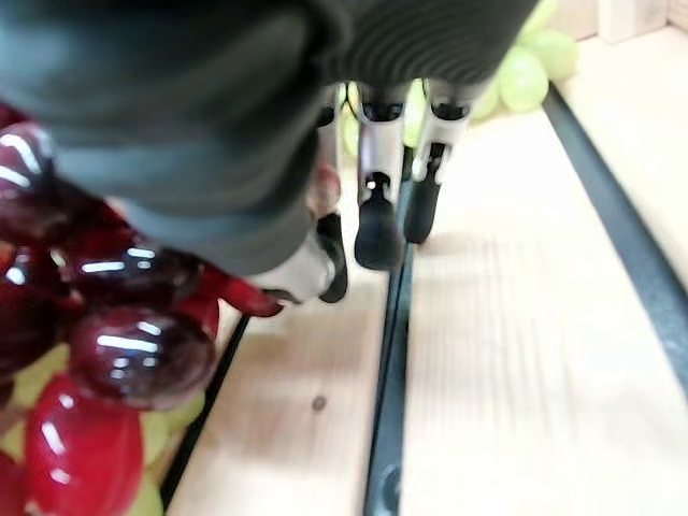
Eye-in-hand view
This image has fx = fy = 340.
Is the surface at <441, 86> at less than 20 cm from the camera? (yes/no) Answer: Yes.
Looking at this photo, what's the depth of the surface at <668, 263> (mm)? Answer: 116
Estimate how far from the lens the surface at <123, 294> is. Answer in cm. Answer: 8.4
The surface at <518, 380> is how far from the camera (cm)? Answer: 10.8
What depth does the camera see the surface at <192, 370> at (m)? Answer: 0.082
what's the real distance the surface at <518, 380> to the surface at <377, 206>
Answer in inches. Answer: 3.0
